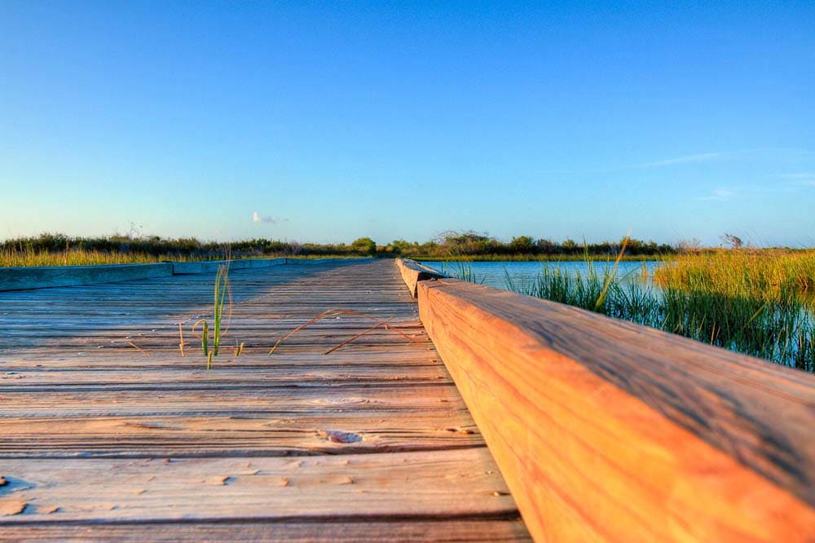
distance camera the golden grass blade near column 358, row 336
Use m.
~1.178 metres

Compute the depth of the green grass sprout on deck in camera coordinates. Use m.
~1.022 metres

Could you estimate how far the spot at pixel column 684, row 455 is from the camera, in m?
~0.410 metres

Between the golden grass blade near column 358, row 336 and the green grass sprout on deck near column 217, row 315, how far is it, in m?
~0.289 metres

